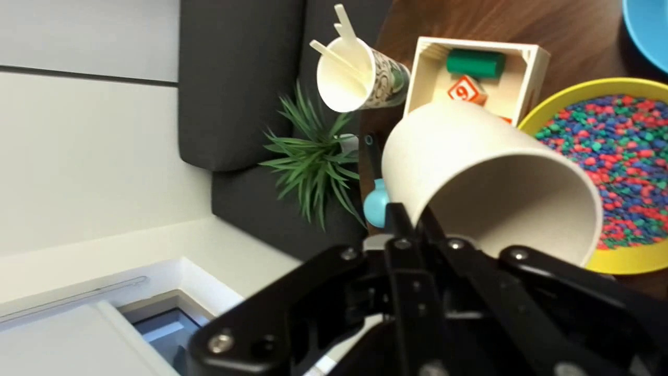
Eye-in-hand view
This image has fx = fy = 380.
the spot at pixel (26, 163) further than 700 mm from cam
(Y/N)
Y
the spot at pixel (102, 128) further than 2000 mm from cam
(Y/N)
N
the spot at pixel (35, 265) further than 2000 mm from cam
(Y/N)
N
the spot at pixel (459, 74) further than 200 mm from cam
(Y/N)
Y
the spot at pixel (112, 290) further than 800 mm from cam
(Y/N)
Y
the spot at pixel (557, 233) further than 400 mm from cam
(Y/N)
N
